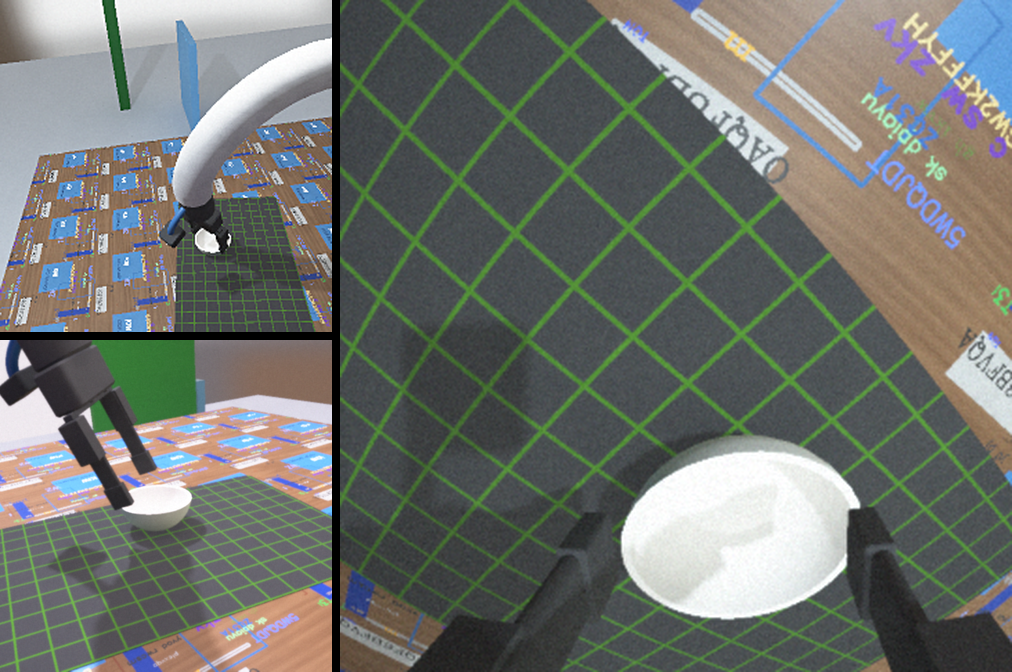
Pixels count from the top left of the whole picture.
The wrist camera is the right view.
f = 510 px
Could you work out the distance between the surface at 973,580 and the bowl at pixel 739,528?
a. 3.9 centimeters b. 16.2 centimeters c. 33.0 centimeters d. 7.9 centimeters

b.

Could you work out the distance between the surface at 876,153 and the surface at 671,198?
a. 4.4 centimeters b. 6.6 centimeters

b.

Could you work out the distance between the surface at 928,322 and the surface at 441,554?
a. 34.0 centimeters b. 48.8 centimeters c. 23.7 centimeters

c.

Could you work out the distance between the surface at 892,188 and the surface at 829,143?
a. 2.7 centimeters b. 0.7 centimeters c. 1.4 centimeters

a.

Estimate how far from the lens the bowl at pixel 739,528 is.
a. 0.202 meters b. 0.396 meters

a.

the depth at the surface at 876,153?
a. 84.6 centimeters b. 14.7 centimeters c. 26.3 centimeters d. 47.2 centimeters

b.

